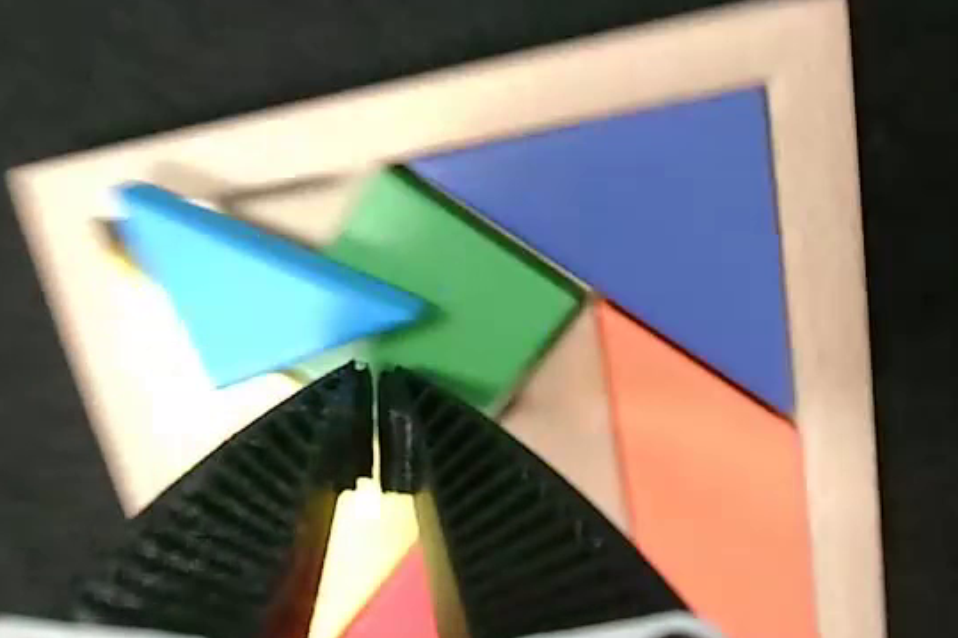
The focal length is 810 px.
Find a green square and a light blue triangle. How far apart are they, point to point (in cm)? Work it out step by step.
Green square: at (464, 294), depth: about 12.8 cm
Light blue triangle: at (244, 294), depth: about 12.8 cm
Difference in the image plane: about 3.5 cm
Depth difference = 12.8 - 12.8 = 0.0 cm
Straight-line distance = sqrt(difference in the image plane^2 + depth difference^2) = sqrt(3.5^2 + 0.0^2) = 3.5 cm
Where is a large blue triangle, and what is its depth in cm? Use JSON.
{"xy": [651, 212], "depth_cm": 12.4}
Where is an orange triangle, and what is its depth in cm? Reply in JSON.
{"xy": [695, 487], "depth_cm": 13.7}
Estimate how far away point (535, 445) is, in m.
0.14
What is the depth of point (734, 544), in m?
0.14
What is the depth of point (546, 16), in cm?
12.1
